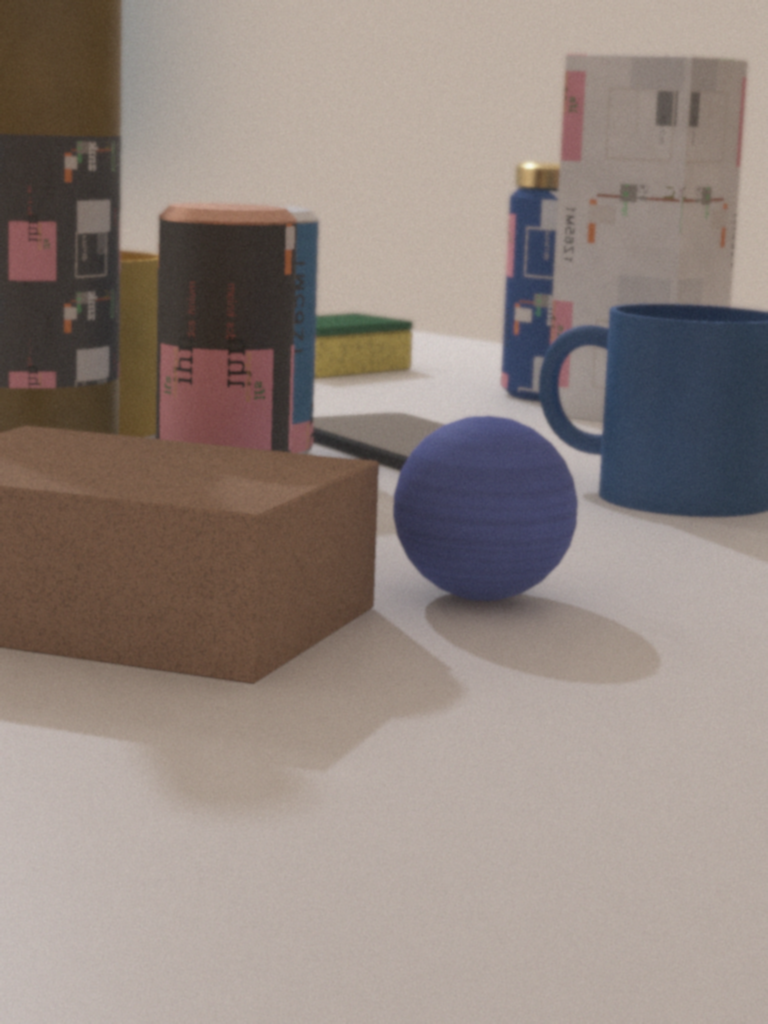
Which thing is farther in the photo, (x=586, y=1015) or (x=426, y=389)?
(x=426, y=389)

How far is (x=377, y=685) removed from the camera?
0.61m

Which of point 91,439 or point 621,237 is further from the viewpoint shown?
point 621,237

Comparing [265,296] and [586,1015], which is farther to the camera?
[265,296]

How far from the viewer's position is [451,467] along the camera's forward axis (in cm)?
68.8

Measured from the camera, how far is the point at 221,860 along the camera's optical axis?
46.7 cm

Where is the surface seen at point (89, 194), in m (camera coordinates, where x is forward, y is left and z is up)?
(0.912, 0.135, 0.146)

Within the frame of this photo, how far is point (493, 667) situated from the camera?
634mm

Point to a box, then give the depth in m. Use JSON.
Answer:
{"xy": [180, 551], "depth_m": 0.606}

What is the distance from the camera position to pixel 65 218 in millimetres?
906

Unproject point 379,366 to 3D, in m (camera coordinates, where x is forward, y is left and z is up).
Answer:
(1.298, 0.003, 0.095)

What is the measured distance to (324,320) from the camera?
4.258ft

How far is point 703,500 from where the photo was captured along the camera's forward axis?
877 millimetres

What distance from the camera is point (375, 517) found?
69.3cm

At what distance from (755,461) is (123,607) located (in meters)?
0.37

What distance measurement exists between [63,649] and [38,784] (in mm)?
118

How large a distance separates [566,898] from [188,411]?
346 millimetres

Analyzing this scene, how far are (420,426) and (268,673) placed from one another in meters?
0.44
